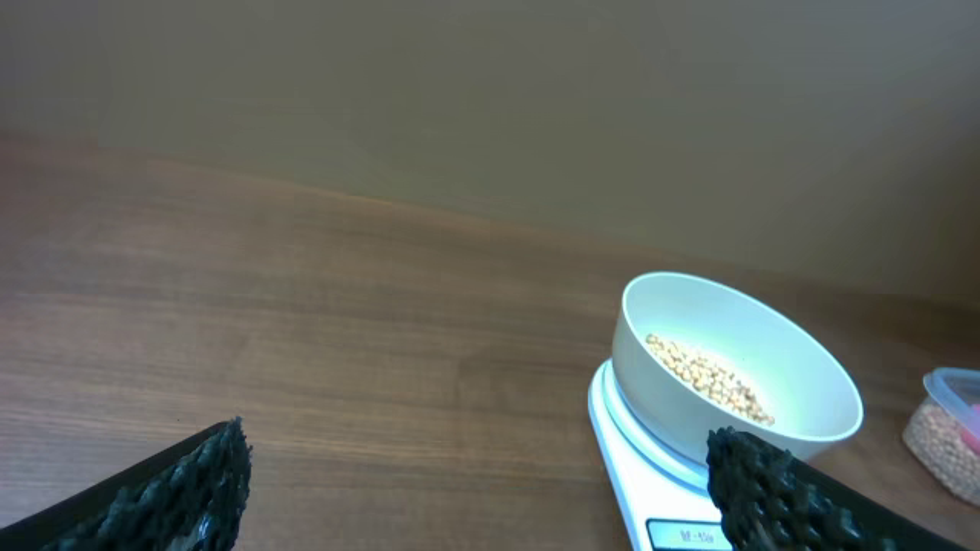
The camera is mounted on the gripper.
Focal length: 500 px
Measured from the fingertips, the white scale @ x=671, y=518 is 10.5 in away.
Measured from the fingertips, the white bowl @ x=682, y=306 is 14.1 in away.
